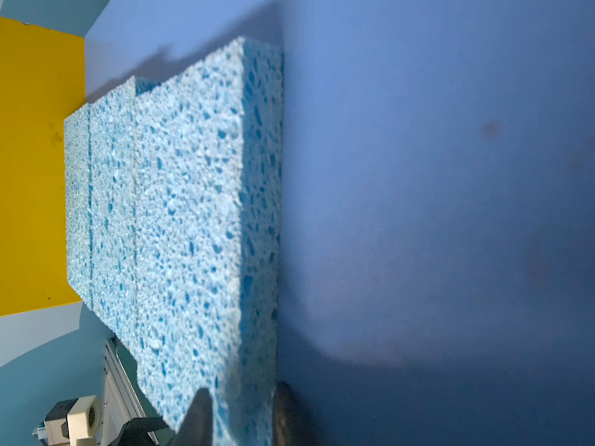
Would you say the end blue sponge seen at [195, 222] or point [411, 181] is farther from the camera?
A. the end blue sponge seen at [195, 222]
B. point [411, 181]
A. the end blue sponge seen at [195, 222]
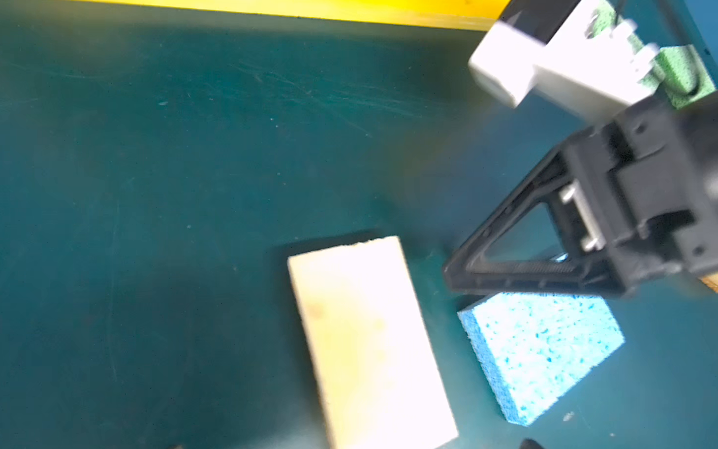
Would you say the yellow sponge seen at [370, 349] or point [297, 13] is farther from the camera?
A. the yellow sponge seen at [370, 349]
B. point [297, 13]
B. point [297, 13]
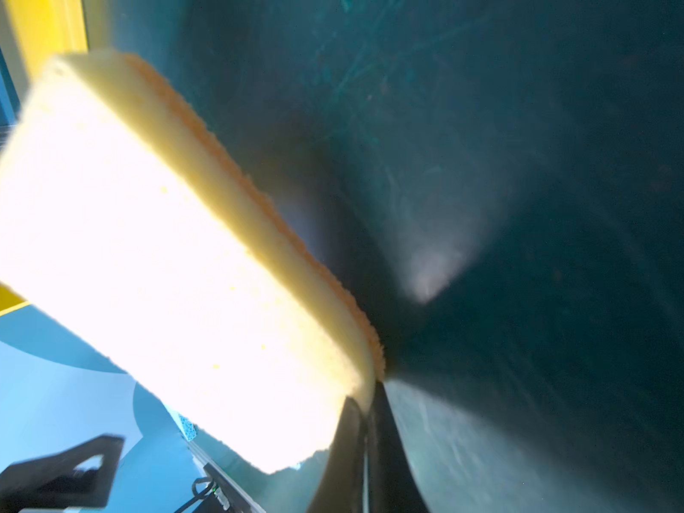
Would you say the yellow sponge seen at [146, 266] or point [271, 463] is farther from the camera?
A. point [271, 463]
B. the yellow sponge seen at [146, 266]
A. point [271, 463]
